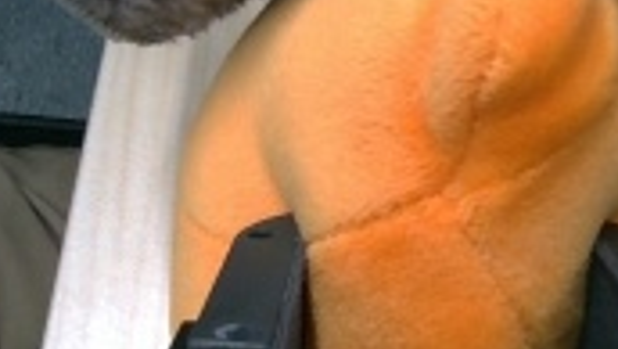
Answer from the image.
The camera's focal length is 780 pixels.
how far past the spot at pixel [468, 152] is the spot at pixel [109, 77], depth-wise
(a) 9.1 cm
(b) 16.7 cm
(c) 4.9 cm
-> (b) 16.7 cm
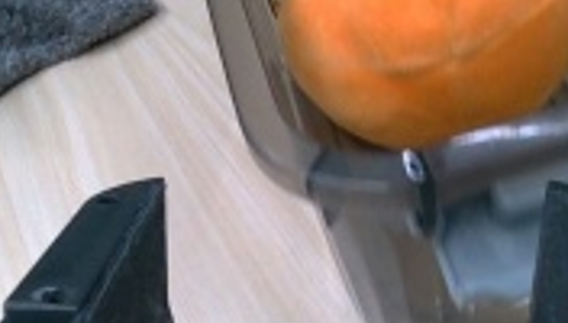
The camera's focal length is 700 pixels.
how far past the spot at pixel [395, 263] is the spot at pixel [369, 114], depth-wise
(a) 1.4 cm
(b) 3.0 cm
(c) 6.4 cm
-> (c) 6.4 cm
